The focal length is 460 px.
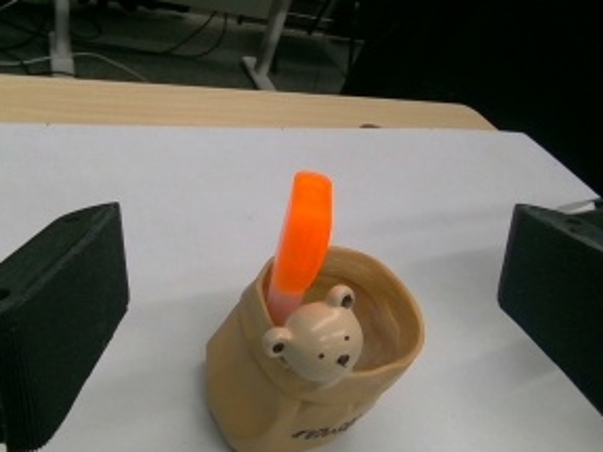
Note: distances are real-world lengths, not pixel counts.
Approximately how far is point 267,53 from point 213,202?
155.2cm

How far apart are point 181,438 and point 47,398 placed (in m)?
0.156

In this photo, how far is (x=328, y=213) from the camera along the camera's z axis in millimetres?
153

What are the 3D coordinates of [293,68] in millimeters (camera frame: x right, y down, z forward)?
(-38, -683, 1970)

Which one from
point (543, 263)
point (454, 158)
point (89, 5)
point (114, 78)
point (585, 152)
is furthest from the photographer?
point (89, 5)

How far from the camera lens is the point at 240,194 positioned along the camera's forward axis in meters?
0.343

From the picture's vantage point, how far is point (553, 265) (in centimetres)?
7.9

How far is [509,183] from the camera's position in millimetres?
507

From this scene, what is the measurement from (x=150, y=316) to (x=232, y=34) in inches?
79.65

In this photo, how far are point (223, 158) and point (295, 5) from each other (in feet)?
6.789

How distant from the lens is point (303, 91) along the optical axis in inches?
73.16

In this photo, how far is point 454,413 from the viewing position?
273mm

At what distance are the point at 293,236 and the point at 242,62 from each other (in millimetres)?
1836

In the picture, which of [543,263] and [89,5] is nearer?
[543,263]

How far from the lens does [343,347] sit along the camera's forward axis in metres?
0.151

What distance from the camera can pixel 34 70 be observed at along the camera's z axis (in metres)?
1.397

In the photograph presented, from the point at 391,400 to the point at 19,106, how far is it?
1.159 feet

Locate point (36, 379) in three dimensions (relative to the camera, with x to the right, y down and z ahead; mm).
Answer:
(-39, 23, 66)

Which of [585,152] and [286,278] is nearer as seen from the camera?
[286,278]

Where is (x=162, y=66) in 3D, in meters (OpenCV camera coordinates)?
(-0.511, -0.588, 1.652)

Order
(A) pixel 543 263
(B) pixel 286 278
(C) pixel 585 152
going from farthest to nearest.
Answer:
(C) pixel 585 152
(B) pixel 286 278
(A) pixel 543 263

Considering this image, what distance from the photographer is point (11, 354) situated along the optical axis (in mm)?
61

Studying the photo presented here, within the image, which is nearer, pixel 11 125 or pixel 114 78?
pixel 11 125
